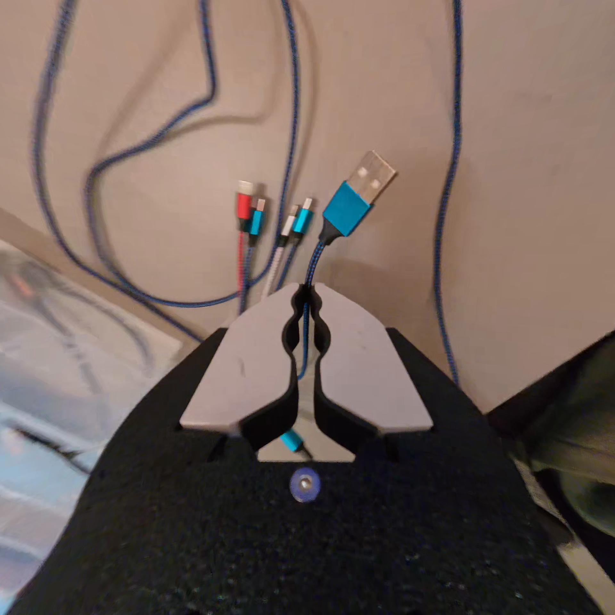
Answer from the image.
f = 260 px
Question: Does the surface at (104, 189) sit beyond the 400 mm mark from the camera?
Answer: no

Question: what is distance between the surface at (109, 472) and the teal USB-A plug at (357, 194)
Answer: 122 mm

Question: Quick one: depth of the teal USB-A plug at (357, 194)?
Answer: 114 mm

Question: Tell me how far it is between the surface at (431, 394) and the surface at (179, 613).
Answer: 65 mm

